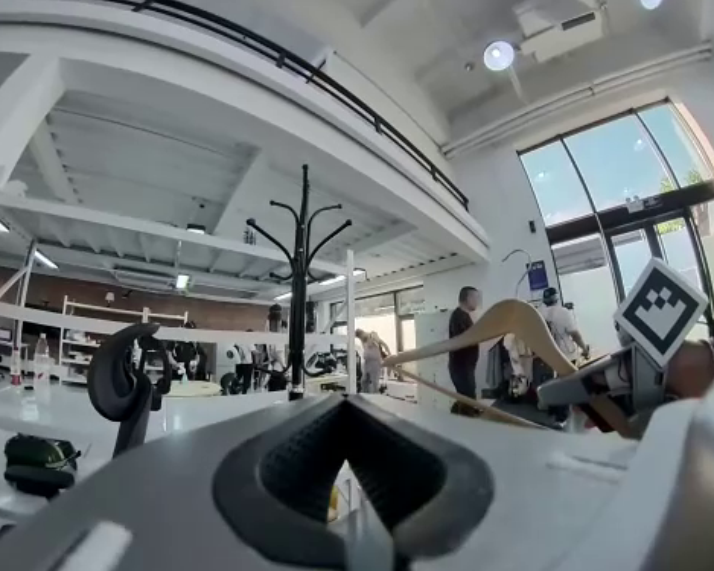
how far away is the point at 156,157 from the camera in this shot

1.39 meters

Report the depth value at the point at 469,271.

3.89 meters

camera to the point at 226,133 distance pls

1.11 meters

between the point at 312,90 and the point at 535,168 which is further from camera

The point at 535,168

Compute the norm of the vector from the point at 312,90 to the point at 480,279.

3.69 meters

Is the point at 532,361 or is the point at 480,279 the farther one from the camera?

The point at 480,279

